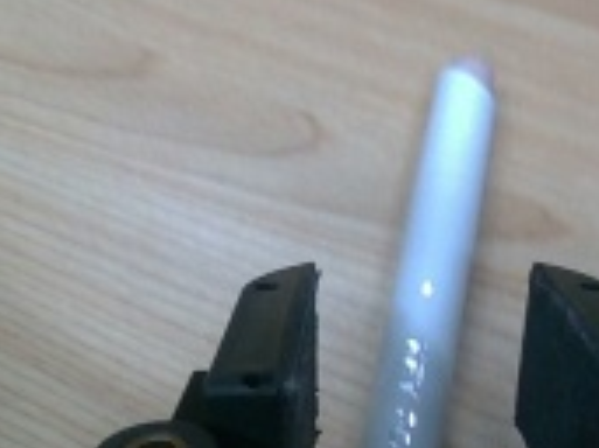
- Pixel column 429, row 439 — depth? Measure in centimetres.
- 11.4 cm
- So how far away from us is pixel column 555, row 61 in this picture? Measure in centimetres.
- 16.2 cm
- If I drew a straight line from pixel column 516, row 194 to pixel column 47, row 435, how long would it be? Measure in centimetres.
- 9.6 cm
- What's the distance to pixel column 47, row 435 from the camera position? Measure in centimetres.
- 12.9 cm
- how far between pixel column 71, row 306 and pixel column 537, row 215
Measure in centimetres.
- 8.9 cm
